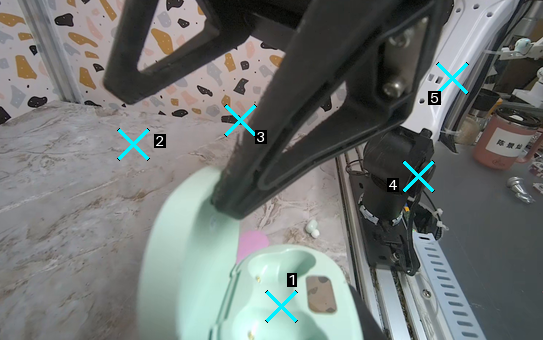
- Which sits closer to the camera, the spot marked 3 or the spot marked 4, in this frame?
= spot marked 4
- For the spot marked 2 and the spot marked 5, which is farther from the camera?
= spot marked 2
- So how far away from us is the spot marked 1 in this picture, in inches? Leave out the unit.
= 3
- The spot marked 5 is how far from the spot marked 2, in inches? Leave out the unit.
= 22
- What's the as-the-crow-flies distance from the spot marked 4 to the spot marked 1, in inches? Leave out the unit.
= 12
